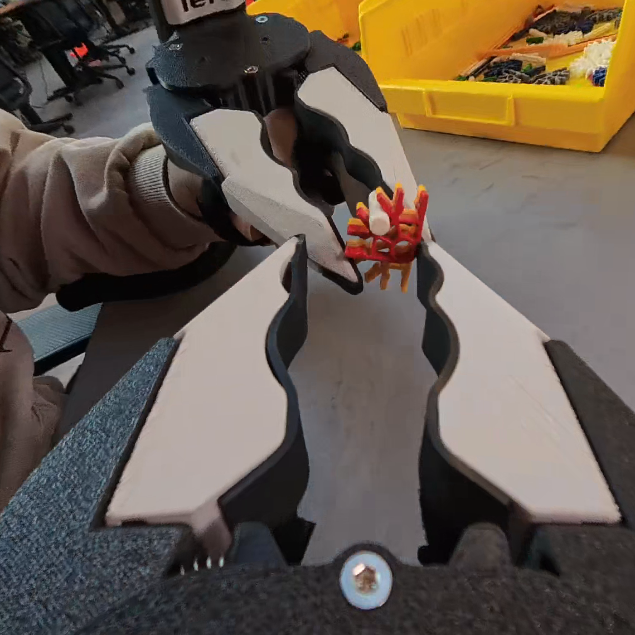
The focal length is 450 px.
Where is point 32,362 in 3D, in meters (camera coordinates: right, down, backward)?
(-0.179, 0.027, -0.312)

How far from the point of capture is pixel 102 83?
172.90 inches

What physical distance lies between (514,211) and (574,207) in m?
0.037

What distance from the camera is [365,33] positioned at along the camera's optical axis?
1.190 feet

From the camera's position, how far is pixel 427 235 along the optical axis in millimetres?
154

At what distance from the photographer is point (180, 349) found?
0.096 metres

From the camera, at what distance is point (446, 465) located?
0.227ft

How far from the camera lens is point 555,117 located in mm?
280

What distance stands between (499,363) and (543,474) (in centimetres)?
2.4

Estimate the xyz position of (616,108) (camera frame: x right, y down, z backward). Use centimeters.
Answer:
(20.1, -14.1, -27.2)

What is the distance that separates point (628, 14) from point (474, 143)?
0.472 feet

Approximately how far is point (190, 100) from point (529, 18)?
0.475 meters

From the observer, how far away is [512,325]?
3.72 inches

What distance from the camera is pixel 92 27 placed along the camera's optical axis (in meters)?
4.096

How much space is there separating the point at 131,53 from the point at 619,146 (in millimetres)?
5637

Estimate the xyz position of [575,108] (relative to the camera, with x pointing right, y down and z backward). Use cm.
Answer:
(16.8, -13.5, -26.5)

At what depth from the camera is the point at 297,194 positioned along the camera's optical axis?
0.161 meters
